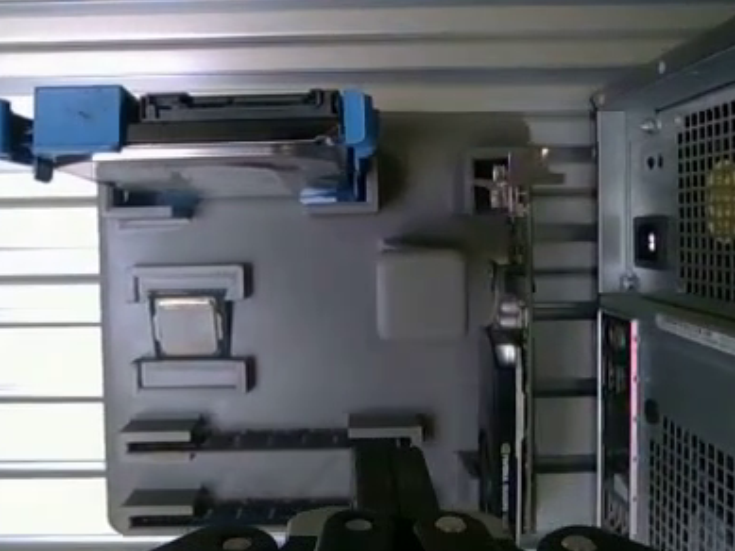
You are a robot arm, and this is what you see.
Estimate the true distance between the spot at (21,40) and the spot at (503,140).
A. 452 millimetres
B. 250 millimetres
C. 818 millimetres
B
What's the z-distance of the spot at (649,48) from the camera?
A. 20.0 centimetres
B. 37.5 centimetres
B
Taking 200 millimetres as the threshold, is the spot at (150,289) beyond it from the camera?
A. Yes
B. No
A
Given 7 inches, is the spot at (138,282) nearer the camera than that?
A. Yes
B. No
B
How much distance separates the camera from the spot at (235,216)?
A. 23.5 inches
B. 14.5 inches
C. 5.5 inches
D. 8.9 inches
B
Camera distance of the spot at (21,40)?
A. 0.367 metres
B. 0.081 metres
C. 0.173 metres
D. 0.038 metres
A
